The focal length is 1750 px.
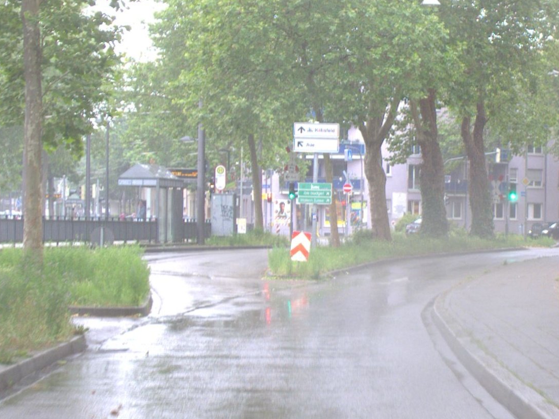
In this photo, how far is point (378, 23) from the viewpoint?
56862 millimetres

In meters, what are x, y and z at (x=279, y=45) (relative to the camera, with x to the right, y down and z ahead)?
(-0.01, -5.13, 55.07)

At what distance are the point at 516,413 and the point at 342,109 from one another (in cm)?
4352

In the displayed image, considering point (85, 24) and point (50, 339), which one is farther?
point (85, 24)

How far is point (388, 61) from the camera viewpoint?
56117 mm

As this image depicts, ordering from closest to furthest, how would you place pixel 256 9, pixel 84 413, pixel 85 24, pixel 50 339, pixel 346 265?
pixel 84 413, pixel 50 339, pixel 85 24, pixel 346 265, pixel 256 9

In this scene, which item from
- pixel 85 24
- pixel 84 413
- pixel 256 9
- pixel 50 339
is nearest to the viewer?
pixel 84 413

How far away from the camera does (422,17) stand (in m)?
58.0

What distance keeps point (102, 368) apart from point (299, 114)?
39.8 metres

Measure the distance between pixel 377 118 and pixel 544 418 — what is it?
171ft

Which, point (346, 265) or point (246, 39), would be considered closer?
point (346, 265)

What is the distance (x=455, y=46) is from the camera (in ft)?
197

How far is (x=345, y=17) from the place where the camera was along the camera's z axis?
54.5 metres

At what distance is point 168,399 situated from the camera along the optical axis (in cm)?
1308

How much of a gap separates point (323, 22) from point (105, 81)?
24361 millimetres

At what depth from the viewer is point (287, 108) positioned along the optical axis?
55.6 meters

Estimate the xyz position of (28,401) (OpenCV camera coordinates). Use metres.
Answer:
(-1.92, 1.46, 13.42)

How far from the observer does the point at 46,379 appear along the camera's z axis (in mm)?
15169

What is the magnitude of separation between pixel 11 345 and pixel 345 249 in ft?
125

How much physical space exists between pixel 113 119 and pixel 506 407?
18983mm

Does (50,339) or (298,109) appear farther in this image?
(298,109)

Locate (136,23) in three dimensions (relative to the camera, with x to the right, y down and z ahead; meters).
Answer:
(-2.57, -3.33, 31.56)

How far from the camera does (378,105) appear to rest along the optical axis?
185ft
